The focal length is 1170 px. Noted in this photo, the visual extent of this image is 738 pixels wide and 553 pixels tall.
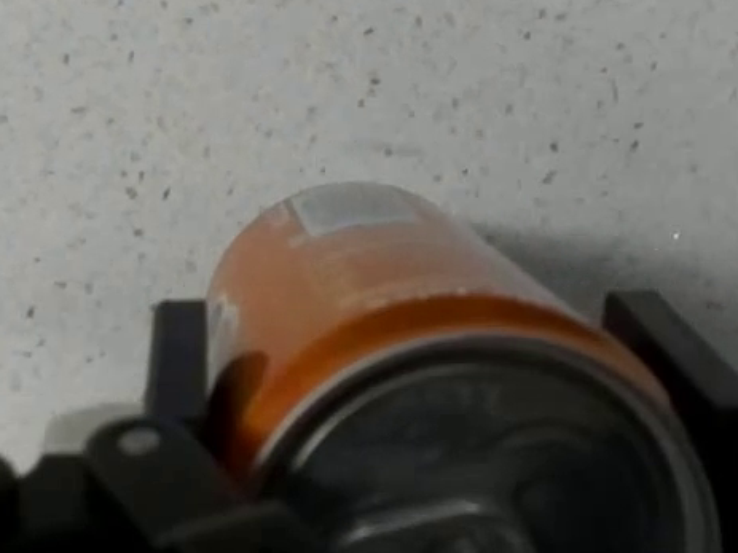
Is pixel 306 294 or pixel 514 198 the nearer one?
pixel 306 294

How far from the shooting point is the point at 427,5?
0.897ft

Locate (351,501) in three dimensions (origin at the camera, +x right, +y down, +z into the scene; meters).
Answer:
(-0.002, 0.025, 0.132)

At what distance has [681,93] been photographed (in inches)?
11.29

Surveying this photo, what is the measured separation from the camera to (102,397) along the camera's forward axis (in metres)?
0.292

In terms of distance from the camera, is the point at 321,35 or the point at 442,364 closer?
the point at 442,364

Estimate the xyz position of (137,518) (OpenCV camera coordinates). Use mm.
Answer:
(-22, 23, 108)

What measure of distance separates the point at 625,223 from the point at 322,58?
0.084 m

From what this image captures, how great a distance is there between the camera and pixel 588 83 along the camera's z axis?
28.3 centimetres

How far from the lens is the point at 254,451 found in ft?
0.430

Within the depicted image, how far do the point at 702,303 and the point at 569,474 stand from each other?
0.179 meters

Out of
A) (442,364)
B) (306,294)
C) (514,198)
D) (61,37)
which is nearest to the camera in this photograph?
(442,364)

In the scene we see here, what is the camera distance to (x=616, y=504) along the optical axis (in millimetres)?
138

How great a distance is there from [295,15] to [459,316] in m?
0.153

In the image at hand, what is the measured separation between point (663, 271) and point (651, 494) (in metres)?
0.168

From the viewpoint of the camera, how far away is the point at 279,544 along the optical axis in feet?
0.327

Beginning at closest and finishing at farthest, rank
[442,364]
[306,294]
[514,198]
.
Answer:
[442,364], [306,294], [514,198]

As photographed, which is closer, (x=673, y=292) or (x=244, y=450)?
(x=244, y=450)

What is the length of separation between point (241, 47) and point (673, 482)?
0.540ft

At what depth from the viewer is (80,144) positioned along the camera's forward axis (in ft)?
0.893

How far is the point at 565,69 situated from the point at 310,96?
6.0 cm

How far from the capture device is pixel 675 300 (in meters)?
0.302

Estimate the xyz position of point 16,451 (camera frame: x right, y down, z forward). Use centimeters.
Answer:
(-9.1, 4.6, 29.4)
